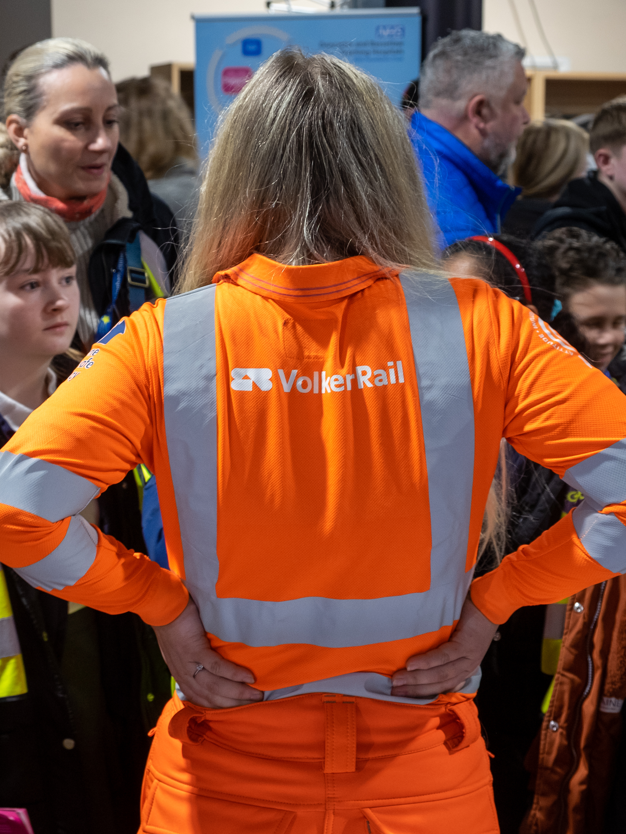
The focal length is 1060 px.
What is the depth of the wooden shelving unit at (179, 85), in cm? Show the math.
Endpoints: (150, 66), (193, 110)
Physical size ~ 34.9 cm
Size in the image = sqrt((193 - 150)**2 + (110 - 66)**2) = 62 px
Distance = focal length * physical size / size in the image = 1060 * 34.9 / 62 = 596.7 cm
